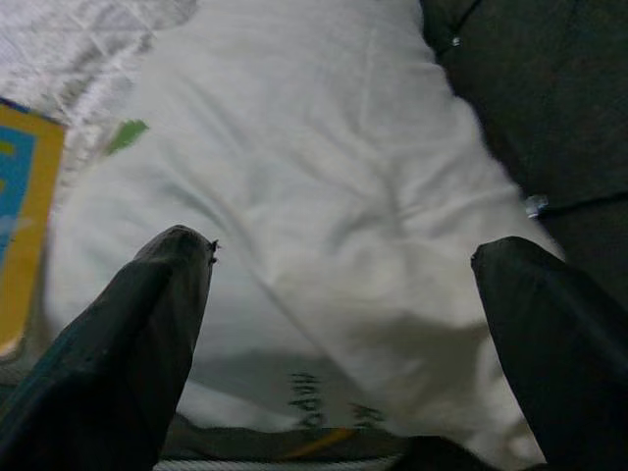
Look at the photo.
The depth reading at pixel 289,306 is 20 cm.
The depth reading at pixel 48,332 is 24 cm.
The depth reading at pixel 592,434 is 6 cm.
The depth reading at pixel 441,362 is 19 cm.
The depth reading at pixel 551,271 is 8 cm.
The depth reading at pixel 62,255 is 24 cm.
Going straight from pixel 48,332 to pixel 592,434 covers 27 cm.
